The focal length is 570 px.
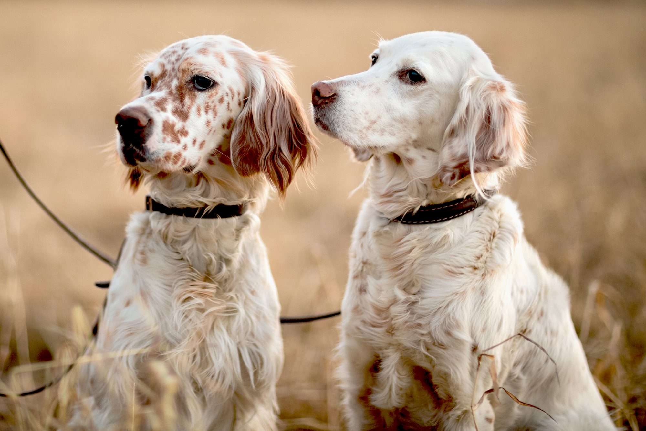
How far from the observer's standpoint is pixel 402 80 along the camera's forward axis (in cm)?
225

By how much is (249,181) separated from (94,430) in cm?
111

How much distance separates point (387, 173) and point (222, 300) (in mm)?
849

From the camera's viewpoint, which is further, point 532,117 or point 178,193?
point 532,117

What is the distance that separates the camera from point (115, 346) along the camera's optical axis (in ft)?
6.97

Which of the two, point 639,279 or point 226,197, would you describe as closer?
point 226,197

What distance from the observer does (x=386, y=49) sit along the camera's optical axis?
2.38 meters

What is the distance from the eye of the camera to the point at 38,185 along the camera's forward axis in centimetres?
627

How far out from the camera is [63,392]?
1.70 m

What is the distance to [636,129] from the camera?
7.40 meters

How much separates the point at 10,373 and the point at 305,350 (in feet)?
5.43

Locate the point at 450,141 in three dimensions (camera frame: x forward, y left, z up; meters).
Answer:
(2.20, -0.49, 0.28)

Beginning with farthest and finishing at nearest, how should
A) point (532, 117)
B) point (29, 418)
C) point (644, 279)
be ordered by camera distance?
point (532, 117) → point (644, 279) → point (29, 418)

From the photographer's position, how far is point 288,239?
17.2 feet

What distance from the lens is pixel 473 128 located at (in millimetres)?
2135

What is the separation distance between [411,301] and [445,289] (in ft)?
0.46

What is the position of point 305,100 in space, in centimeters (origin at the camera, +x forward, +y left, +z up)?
(882, 27, 178)

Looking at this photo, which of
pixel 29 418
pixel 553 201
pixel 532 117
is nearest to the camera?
pixel 29 418

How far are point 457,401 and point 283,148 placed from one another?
3.99 ft

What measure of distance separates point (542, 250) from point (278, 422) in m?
2.63

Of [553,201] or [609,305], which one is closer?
[609,305]

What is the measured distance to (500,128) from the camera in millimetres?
2123

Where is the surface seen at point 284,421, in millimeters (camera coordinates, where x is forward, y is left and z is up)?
(2963, 200, -1068)
